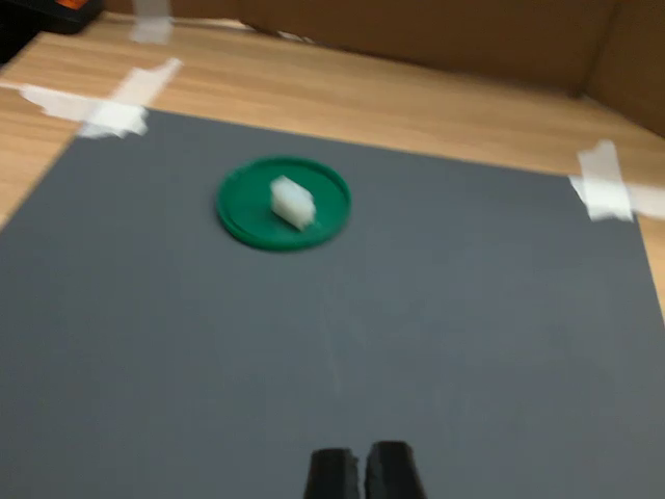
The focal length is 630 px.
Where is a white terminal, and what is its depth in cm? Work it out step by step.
Position in the image: (292, 200)
Edge pixels: (270, 188), (314, 217)
Span in the image = √((314 − 270)² + (217 − 188)²) = 53 px
Real span ≈ 3.4 cm
Distance = focal length × real span / span in the image = 630 × 3.4 / 53 = 40.4 cm
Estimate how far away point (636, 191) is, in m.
0.446
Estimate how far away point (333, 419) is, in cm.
30.7
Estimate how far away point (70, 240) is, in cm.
37.9
